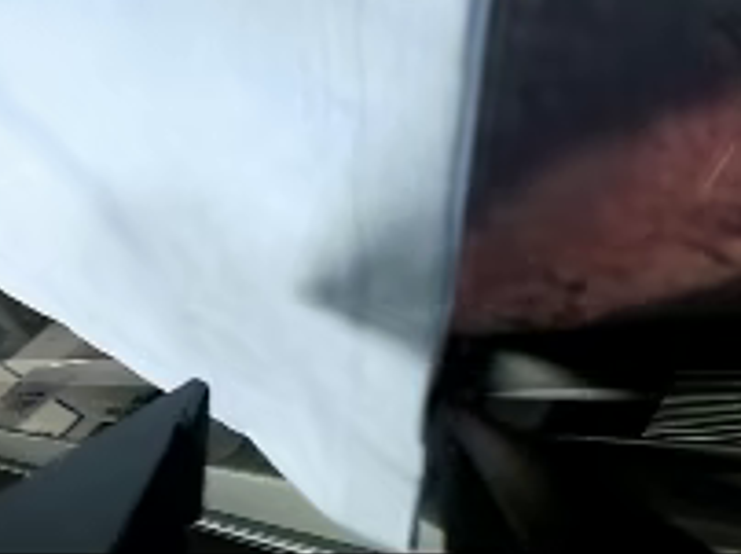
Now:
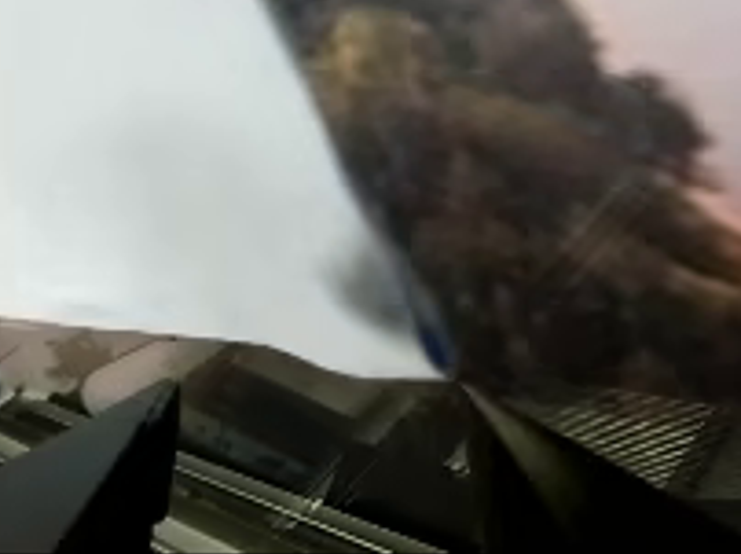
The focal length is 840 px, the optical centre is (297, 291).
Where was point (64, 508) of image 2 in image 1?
on the gripper
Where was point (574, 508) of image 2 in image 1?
on the gripper
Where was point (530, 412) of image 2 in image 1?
on the gripper
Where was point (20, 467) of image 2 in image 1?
on the gripper
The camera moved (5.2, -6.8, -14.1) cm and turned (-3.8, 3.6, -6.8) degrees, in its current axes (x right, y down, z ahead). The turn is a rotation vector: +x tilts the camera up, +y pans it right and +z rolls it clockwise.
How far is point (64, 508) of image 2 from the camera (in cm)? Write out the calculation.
In image 1: it moves with the camera, so can't triangulate
Depth by eye ≈ 13.7 cm
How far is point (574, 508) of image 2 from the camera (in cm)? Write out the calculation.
In image 1: it moves with the camera, so can't triangulate
Depth by eye ≈ 13.1 cm
